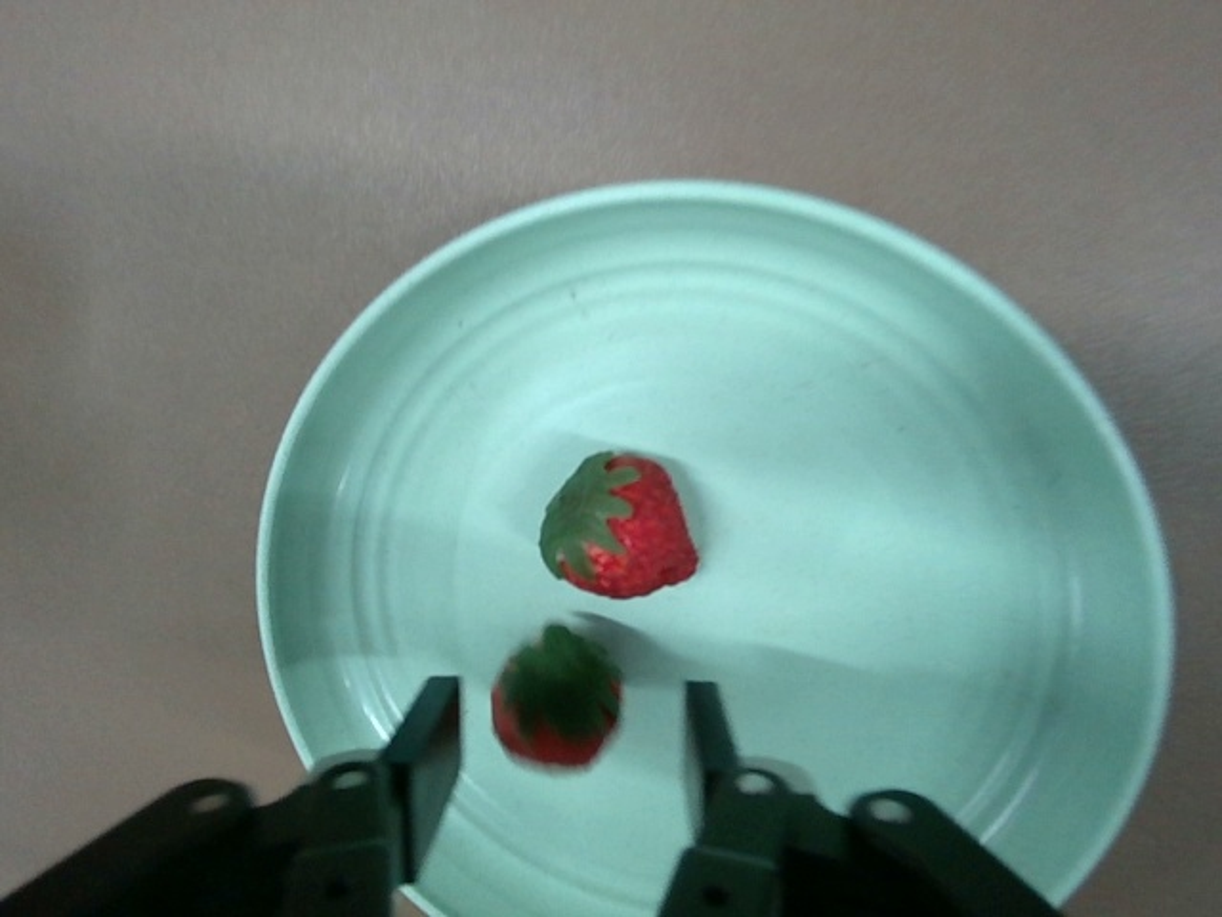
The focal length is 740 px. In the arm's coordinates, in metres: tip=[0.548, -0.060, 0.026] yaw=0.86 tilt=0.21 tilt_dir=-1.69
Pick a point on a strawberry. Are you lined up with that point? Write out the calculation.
Strawberry: at (613, 535)
Going straight down, the gripper lands at: (576, 731)
Error right in the image ≈ 0.010 m
Error up in the image ≈ 0.050 m
Image right, in the arm's axes = (cos(yaw), sin(yaw)) = (cos(0.86), sin(0.86)) = (0.652, 0.758)
Image up, in the arm's axes = (-sin(yaw), cos(yaw)) = (-0.758, 0.652)
Move = error right · image right + error up · image up = 0.010 · (0.652, 0.758) + 0.050 · (-0.758, 0.652) = (-0.031, 0.040) m
Target = tip + move = (0.548, -0.060) + (-0.031, 0.040) = (0.517, -0.020) m
Length of the move = √((-0.031)² + 0.040²) = 0.051 m
Lined up (within 0.02 m)? 0.051 ≥ 0.02, so no
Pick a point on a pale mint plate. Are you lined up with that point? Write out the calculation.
Pale mint plate: at (927, 602)
Going straight down, the gripper lands at: (576, 731)
Error right in the image ≈ 0.077 m
Error up in the image ≈ 0.030 m
Image right, in the arm's axes = (cos(yaw), sin(yaw)) = (cos(0.86), sin(0.86)) = (0.652, 0.758)
Image up, in the arm's axes = (-sin(yaw), cos(yaw)) = (-0.758, 0.652)
Move = error right · image right + error up · image up = 0.077 · (0.652, 0.758) + 0.030 · (-0.758, 0.652) = (0.027, 0.078) m
Target = tip + move = (0.548, -0.060) + (0.027, 0.078) = (0.575, 0.018) m
Length of the move = √(0.027² + 0.078²) = 0.083 m
Lined up (within 0.02 m)? 0.083 ≥ 0.02, so no
